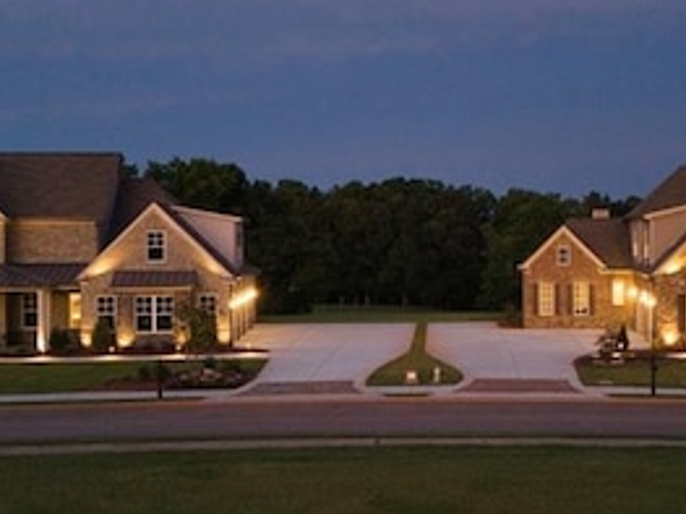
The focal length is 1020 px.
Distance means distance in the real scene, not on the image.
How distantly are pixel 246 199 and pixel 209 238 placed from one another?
2637 centimetres

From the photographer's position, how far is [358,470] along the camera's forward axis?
16.6 metres

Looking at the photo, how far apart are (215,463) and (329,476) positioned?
2417mm

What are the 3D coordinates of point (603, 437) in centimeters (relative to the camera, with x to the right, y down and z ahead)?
(514, 355, 1981)

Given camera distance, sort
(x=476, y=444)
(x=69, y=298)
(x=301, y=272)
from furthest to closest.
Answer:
1. (x=301, y=272)
2. (x=69, y=298)
3. (x=476, y=444)

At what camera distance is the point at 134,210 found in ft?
151

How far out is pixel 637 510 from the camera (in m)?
13.7

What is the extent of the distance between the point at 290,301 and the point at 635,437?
49.2 m

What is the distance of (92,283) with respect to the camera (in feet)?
135

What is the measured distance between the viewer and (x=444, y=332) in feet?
155

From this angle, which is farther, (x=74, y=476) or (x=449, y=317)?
(x=449, y=317)

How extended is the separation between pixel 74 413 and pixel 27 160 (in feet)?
80.3

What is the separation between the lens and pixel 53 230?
4362cm

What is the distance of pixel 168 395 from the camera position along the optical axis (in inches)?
1095

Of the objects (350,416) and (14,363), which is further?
(14,363)

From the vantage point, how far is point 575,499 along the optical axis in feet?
47.0

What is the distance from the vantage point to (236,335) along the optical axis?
141 ft

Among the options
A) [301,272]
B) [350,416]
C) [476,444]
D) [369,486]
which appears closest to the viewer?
[369,486]

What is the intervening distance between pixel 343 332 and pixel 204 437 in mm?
27395

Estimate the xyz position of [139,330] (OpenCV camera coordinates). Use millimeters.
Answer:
(-7880, 2858, 40763)

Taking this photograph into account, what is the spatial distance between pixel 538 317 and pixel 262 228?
29.1 meters

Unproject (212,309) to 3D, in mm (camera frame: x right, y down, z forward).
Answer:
(-5098, 2067, 41002)

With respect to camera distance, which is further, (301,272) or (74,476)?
(301,272)
